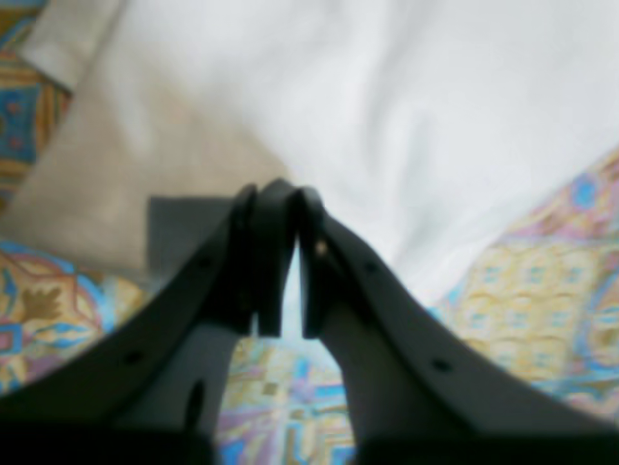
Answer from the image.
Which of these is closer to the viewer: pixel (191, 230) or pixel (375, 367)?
Pixel (375, 367).

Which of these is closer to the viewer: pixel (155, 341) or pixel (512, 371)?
Pixel (155, 341).

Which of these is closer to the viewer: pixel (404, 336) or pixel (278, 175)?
Pixel (404, 336).

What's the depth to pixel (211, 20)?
Roughly 139 millimetres from the viewpoint.

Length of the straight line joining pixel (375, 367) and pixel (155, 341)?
41 millimetres

